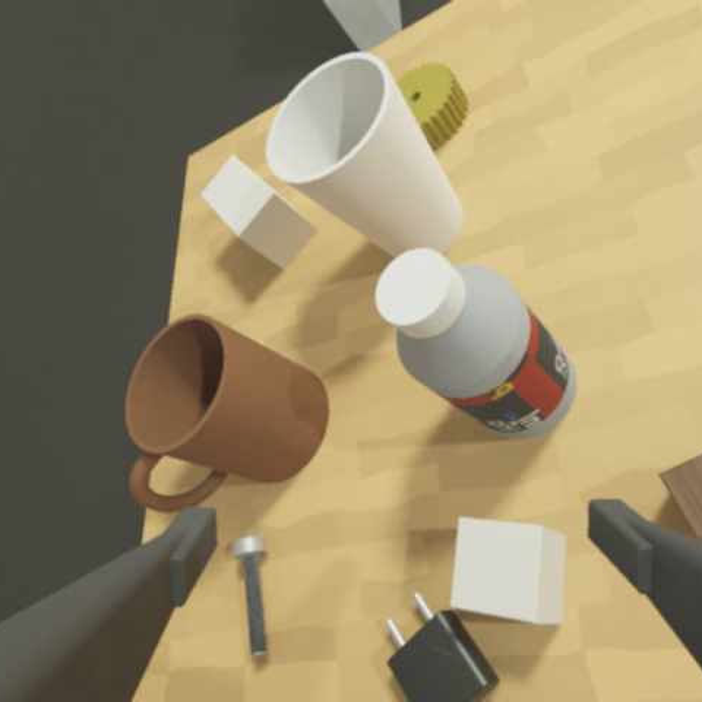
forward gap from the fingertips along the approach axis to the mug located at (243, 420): 7 inches
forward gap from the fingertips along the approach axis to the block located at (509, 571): 4 inches
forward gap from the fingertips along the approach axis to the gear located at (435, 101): 10 inches
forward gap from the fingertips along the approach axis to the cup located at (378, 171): 6 inches
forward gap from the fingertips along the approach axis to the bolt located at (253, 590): 7 inches
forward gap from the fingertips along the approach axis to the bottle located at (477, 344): 3 inches
